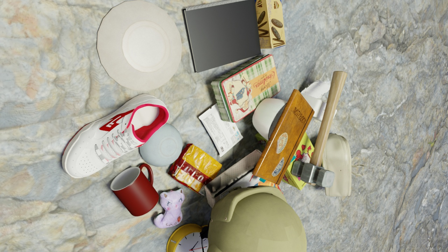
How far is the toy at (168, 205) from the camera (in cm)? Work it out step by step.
Edge pixels: (168, 191), (168, 227)
Physical size ≈ 9.0 cm
Size in the image = 227 - 191 = 36 px
Focal length ≈ 320 px
Distance from the camera = focal length · physical size / size in the image = 320 · 9.0 / 36 = 80.0 cm
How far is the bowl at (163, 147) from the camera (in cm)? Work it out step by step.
Edge pixels: (146, 163), (179, 132)
Physical size ≈ 10.3 cm
Size in the image = √((179 - 146)² + (163 - 132)²) = 45 px
Distance from the camera = focal length · physical size / size in the image = 320 · 10.3 / 45 = 73.2 cm
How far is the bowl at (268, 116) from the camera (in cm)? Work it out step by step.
Edge pixels: (282, 99), (263, 137)
Physical size ≈ 11.1 cm
Size in the image = √((282 - 263)² + (137 - 99)²) = 42 px
Distance from the camera = focal length · physical size / size in the image = 320 · 11.1 / 42 = 84.6 cm
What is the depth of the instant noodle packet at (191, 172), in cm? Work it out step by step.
Edge pixels: (180, 153), (215, 176)
Physical size ≈ 10.7 cm
Size in the image = √((215 - 180)² + (176 - 153)²) = 42 px
Distance from the camera = focal length · physical size / size in the image = 320 · 10.7 / 42 = 81.5 cm
